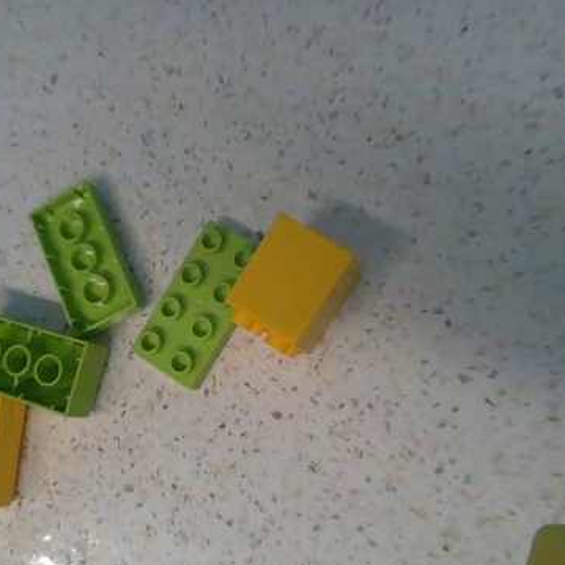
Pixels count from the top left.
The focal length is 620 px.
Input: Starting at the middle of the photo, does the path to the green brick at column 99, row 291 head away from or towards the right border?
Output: Away from.
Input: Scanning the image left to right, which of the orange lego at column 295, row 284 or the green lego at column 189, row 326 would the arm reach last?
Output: The orange lego.
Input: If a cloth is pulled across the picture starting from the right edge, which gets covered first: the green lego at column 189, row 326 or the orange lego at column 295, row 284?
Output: The orange lego.
